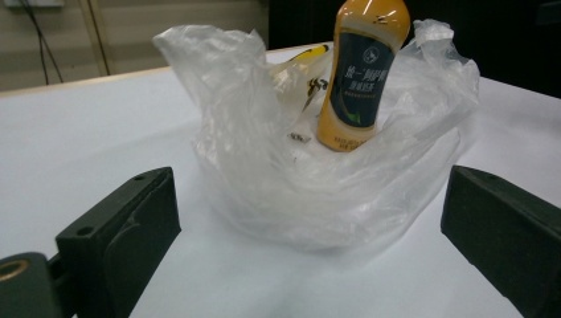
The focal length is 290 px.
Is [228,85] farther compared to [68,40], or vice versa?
[68,40]

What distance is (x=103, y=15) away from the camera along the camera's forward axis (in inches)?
49.04

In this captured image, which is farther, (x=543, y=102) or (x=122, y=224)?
(x=543, y=102)

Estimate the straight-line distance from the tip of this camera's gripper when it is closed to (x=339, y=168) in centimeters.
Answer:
16.0

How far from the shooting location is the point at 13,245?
0.177 m

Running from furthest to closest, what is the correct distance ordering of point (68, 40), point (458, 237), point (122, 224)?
point (68, 40) > point (458, 237) > point (122, 224)

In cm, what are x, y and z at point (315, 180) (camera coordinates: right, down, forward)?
(3.0, 1.8, 24.7)

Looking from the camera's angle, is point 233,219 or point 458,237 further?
point 233,219

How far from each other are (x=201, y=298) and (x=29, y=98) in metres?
0.328

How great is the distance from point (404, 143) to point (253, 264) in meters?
0.202

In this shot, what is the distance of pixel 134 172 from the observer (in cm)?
24.0

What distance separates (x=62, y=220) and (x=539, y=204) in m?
0.249

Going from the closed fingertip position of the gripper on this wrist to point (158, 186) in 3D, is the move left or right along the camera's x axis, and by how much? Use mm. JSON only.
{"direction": "left", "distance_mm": 42}

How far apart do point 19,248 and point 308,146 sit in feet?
0.761

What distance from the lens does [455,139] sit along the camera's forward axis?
0.323 metres

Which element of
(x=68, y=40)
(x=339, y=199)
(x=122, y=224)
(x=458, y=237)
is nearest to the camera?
(x=122, y=224)

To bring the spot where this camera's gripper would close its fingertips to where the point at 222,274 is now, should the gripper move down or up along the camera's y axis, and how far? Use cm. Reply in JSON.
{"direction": "down", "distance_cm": 6.2}

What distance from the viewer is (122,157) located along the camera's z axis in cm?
25.6

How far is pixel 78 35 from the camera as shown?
121.9 cm

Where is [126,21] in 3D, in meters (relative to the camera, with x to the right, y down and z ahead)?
(-0.713, -0.634, 1.316)

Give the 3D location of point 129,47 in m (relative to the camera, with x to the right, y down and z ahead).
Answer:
(-0.730, -0.540, 1.374)

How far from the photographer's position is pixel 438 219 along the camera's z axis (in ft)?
0.733

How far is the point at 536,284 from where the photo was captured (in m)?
0.064

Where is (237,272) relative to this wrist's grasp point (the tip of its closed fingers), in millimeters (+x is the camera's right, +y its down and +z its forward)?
(-36, 62, 62)

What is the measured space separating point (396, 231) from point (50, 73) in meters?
1.506

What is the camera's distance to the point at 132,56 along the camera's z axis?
1.406 metres
